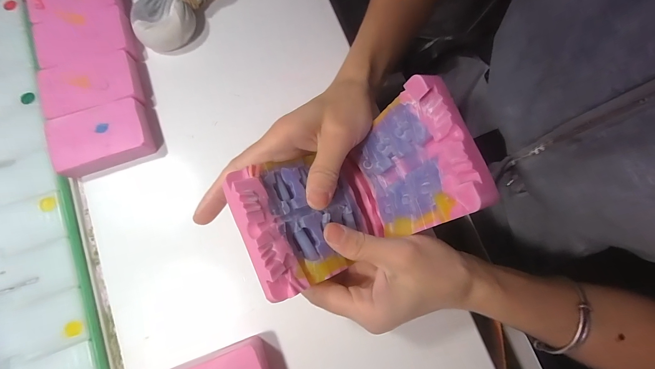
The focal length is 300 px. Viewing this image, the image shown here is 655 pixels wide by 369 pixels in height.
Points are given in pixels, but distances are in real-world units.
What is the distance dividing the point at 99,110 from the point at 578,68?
33.9 cm

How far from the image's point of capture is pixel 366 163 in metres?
0.226

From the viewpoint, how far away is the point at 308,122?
0.621ft

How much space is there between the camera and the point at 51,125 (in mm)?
234

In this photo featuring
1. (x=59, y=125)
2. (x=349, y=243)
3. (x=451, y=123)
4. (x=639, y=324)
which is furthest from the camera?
(x=59, y=125)

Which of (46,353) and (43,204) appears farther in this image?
(43,204)

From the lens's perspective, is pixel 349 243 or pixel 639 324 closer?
pixel 349 243

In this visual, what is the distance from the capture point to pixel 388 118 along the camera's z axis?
0.639ft

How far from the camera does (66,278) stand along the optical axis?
220mm

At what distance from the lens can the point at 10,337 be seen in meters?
0.209

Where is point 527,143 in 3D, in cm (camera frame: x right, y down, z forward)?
(15.9, -3.3, 23.7)

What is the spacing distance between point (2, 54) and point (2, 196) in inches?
5.00

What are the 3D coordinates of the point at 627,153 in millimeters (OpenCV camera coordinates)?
(164, -17, 164)

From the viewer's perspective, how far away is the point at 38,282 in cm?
21.8

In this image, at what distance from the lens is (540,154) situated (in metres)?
0.223

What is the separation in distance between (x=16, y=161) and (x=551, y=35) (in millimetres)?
404

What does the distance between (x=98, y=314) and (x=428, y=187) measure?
0.830ft

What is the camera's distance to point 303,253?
180mm

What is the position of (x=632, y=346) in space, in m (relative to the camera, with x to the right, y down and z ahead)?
(0.211, 0.112, 0.206)

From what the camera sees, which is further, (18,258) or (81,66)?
(81,66)

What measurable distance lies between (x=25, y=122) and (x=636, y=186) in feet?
1.417

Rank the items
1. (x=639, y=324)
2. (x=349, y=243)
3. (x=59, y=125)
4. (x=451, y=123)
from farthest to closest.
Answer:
(x=59, y=125)
(x=639, y=324)
(x=349, y=243)
(x=451, y=123)
